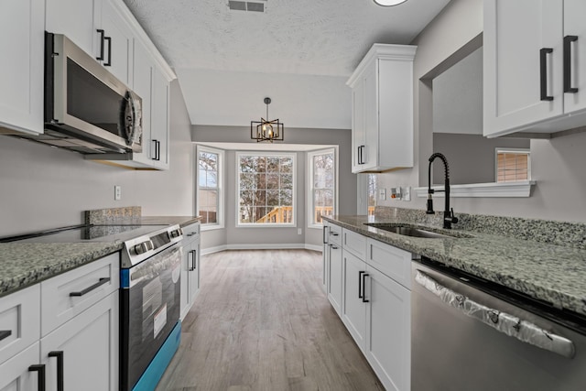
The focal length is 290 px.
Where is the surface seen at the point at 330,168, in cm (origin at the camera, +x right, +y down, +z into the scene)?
(76, -56, 597)

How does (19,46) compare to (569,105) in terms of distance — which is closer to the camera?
(569,105)

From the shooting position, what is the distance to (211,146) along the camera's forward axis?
5.73 m

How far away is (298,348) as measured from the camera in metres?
2.19

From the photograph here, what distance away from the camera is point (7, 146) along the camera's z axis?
4.87 feet

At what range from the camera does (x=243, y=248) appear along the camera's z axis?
611 cm

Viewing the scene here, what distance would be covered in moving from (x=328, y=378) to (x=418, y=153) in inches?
75.5

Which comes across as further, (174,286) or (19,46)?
(174,286)

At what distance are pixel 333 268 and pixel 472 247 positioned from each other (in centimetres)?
170

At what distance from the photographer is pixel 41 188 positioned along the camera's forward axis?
172 centimetres

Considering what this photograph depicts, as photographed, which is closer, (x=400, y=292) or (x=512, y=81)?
(x=512, y=81)

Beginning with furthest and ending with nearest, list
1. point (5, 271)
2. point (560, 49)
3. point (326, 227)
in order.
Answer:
1. point (326, 227)
2. point (560, 49)
3. point (5, 271)

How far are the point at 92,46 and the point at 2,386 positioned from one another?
1.74 metres

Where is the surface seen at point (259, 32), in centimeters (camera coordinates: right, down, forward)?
(-29, -143, 256)

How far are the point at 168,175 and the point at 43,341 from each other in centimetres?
355

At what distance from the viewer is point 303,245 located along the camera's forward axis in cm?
621

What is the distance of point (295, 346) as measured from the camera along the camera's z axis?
2217 mm

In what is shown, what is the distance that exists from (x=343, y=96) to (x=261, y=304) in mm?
3655

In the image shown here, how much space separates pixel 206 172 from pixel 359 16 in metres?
4.24

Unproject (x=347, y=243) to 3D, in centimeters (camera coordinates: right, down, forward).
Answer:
(43, 38, 232)

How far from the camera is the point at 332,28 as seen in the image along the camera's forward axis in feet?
8.11

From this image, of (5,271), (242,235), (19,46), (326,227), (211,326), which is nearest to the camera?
(5,271)

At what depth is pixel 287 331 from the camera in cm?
245
